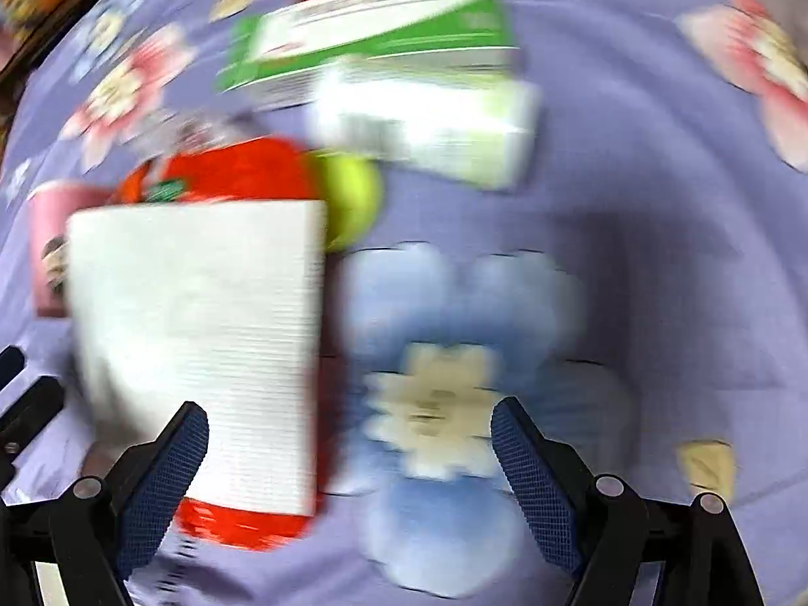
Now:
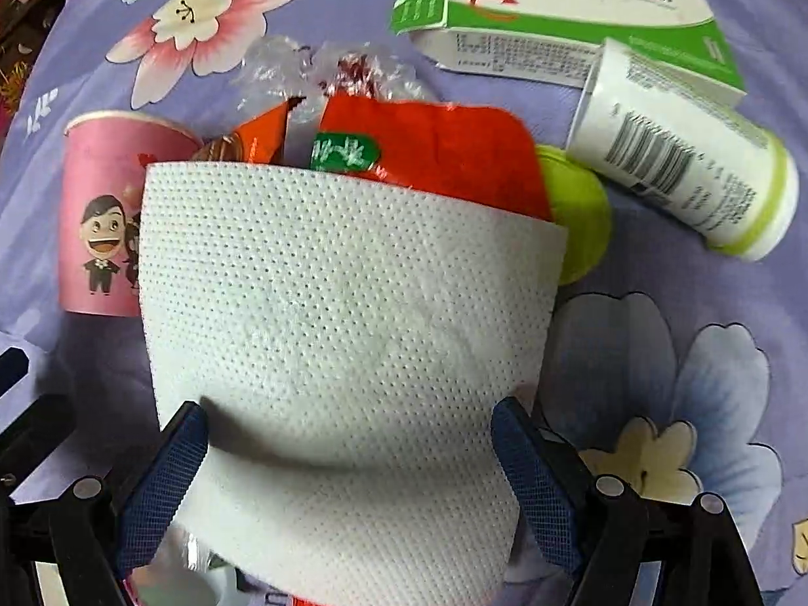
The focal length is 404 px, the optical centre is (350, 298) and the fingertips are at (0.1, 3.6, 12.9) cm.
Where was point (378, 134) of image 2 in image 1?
[187, 176]
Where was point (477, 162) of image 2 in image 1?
[256, 177]
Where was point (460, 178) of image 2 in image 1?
[244, 190]
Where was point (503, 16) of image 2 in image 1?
[286, 61]
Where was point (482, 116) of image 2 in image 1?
[257, 145]
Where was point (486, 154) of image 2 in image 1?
[262, 170]
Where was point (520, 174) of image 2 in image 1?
[286, 177]
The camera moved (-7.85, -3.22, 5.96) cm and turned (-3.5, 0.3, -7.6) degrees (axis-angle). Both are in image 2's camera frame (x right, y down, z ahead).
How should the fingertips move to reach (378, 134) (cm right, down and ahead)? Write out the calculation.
In image 1: (187, 176)
Lens distortion: too large to triangulate
Estimated depth ≈ 11.6 cm
Right of the camera ≈ 0.9 cm
Down from the camera ≈ -5.0 cm
From the fingertips = (right, down, depth) - fingertips = (0.9, -5.0, 11.6) - (0.1, 3.6, 12.9) = (0.8, -8.6, -1.3) cm
Between the fingers? no
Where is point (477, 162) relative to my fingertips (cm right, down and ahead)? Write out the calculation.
In image 1: (256, 177)
Lens distortion: too large to triangulate
Estimated depth ≈ 11.5 cm
Right of the camera ≈ 3.9 cm
Down from the camera ≈ -4.2 cm
From the fingertips = (right, down, depth) - fingertips = (3.9, -4.2, 11.5) - (0.1, 3.6, 12.9) = (3.8, -7.8, -1.4) cm
Between the fingers? no
